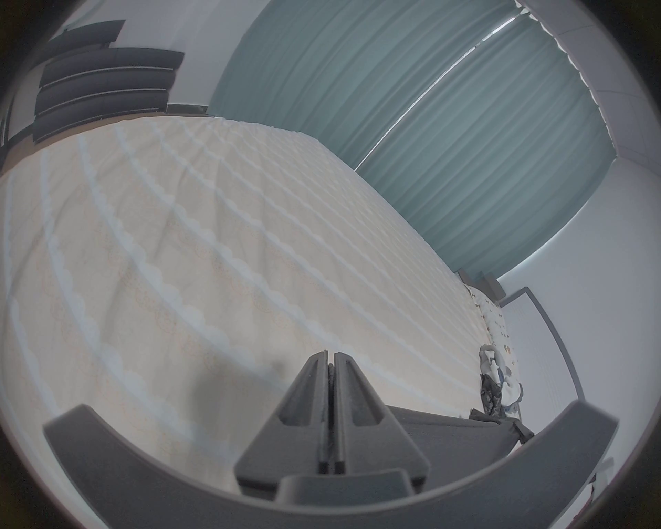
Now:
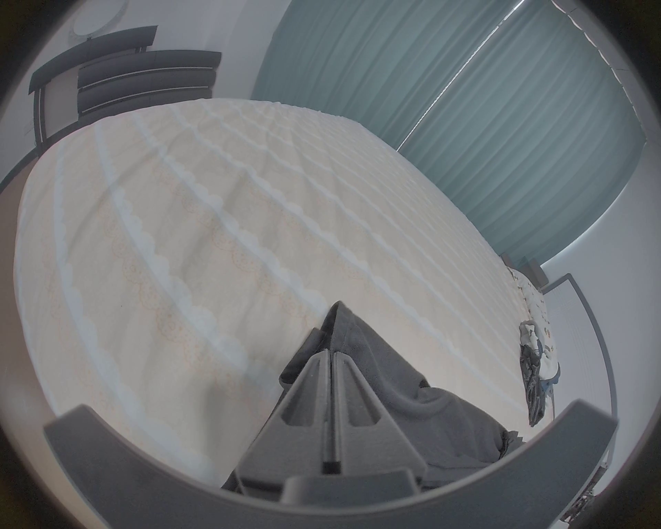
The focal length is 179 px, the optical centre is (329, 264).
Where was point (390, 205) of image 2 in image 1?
[337, 260]
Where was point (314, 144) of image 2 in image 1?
[247, 180]
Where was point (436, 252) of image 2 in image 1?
[389, 312]
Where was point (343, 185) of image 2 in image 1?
[273, 247]
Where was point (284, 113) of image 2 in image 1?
[222, 133]
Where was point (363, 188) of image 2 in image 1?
[303, 243]
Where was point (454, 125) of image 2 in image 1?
[415, 145]
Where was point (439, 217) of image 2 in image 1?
[396, 254]
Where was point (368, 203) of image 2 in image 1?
[306, 269]
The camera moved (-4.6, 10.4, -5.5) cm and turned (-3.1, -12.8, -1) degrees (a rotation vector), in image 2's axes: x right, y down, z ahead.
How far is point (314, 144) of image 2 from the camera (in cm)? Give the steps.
Same point in image 1: (247, 180)
Lens distortion: too large to triangulate
Estimated depth ~ 37.0 cm
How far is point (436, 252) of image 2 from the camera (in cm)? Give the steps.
Same point in image 1: (389, 312)
Lens distortion: too large to triangulate
Estimated depth ~ 35.3 cm
